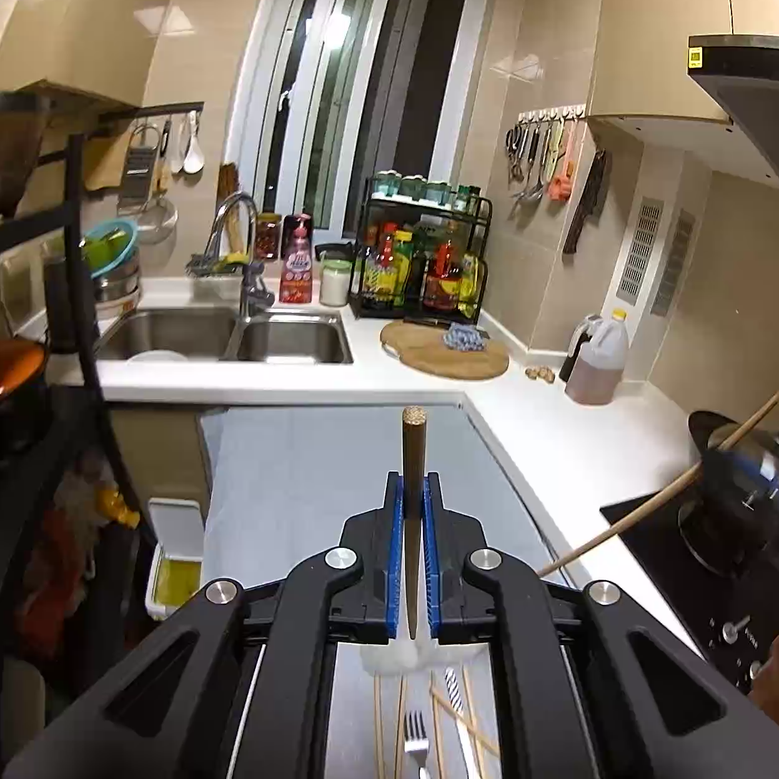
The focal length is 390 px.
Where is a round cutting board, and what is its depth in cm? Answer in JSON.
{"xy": [418, 345], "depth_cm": 99.0}
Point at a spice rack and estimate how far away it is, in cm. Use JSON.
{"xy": [405, 303], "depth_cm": 120.6}
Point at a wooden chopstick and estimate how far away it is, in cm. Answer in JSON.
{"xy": [693, 472], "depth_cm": 16.1}
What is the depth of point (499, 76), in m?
0.984
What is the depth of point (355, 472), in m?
0.641
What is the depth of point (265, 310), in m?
1.105
